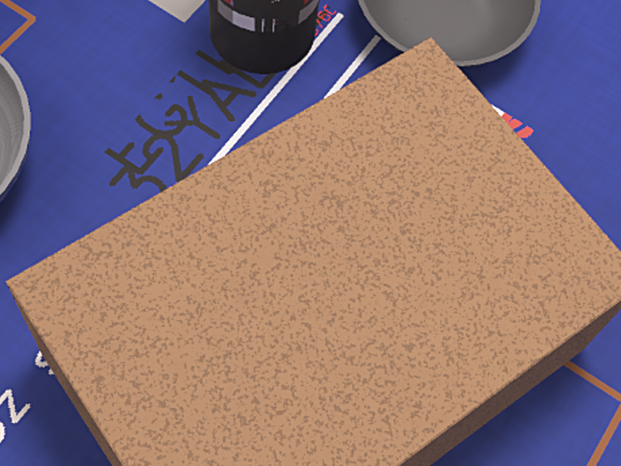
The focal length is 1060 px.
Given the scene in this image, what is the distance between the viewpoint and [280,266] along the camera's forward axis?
1.437 feet

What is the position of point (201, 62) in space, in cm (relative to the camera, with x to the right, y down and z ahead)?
(-6.0, -9.4, 58.7)

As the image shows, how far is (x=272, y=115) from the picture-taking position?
57.5 cm

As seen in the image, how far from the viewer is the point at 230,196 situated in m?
0.45

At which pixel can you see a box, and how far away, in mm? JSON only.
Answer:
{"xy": [320, 316], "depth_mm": 430}

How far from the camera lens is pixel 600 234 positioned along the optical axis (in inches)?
17.89

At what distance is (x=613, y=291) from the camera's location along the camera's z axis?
0.44m

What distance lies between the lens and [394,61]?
48.5 centimetres

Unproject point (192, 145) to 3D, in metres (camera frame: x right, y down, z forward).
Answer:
(-0.063, -0.047, 0.564)

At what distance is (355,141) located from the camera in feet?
1.53

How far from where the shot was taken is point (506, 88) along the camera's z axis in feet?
1.95
